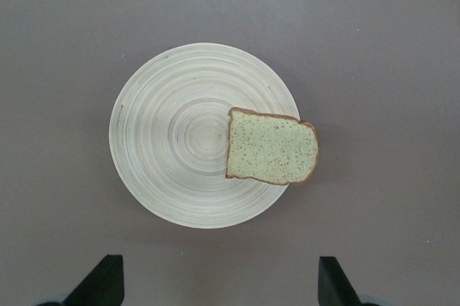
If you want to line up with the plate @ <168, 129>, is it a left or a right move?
Left.

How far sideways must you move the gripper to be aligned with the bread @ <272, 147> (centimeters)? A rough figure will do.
5 cm to the right.

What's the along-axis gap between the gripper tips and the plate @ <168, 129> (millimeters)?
About 373 mm.

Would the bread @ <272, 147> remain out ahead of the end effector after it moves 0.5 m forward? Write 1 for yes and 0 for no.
0

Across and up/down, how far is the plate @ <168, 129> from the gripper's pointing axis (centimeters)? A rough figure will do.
11 cm to the left / 4 cm up.

